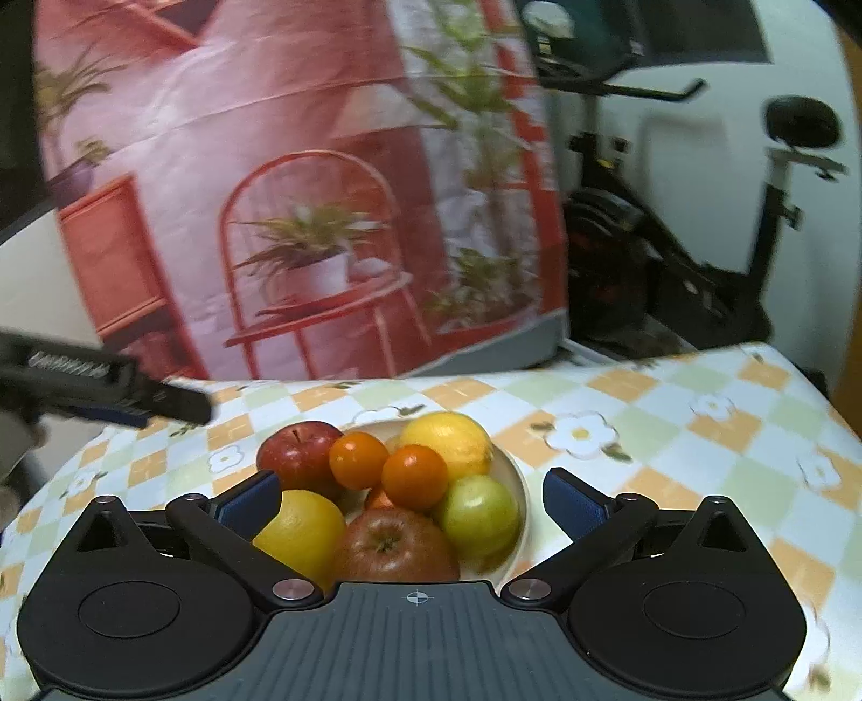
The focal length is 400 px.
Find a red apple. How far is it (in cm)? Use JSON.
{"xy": [393, 543], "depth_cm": 16.9}
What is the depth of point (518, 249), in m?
1.06
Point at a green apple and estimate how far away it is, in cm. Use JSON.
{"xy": [477, 514], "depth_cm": 19.6}
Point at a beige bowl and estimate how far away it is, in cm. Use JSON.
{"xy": [519, 490], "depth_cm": 22.4}
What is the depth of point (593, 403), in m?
0.32
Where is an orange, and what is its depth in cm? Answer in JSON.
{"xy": [414, 480], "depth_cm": 19.6}
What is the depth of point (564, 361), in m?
1.31
